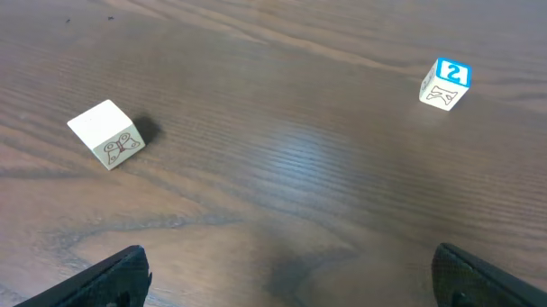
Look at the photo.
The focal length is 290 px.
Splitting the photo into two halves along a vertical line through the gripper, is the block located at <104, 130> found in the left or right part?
Left
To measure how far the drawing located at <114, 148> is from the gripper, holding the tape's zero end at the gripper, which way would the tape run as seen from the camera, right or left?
Left
